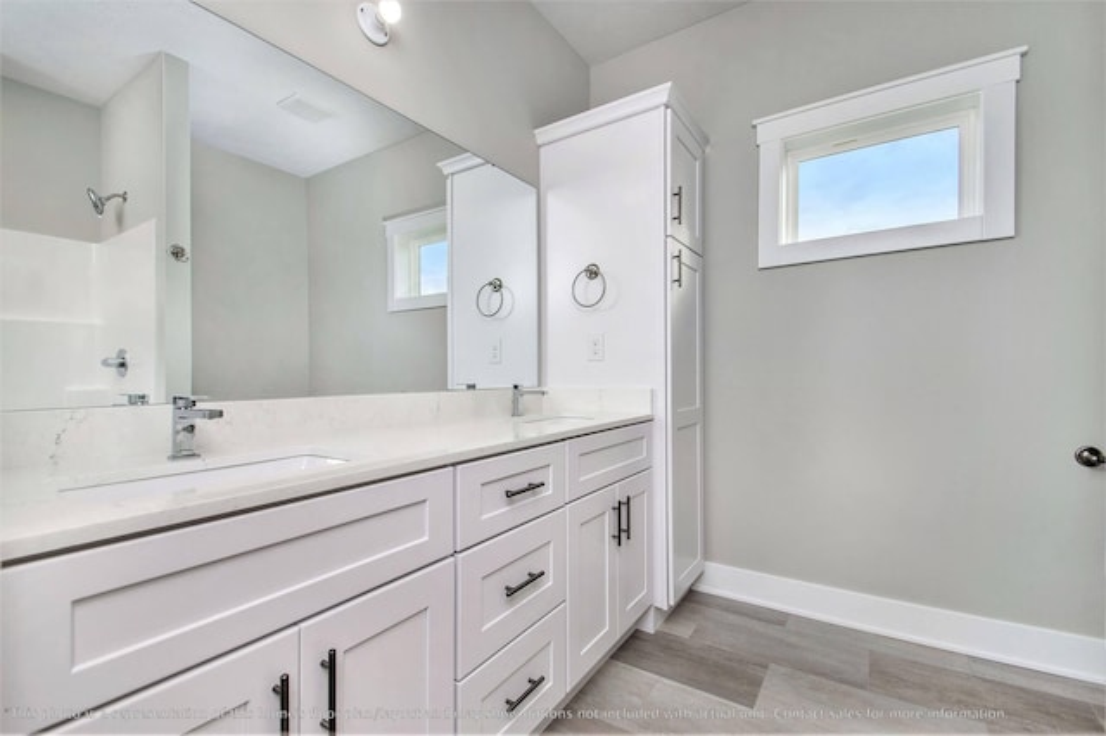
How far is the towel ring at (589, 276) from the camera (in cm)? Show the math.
Edges: (588, 263), (588, 309)
Real size ≈ 20.1 cm
Size in pixels = 309 − 263 = 46 px
Focal length ≈ 480 px
Depth = focal length × real size ÷ size in pixels = 480 × 20.1 ÷ 46 = 209.7 cm
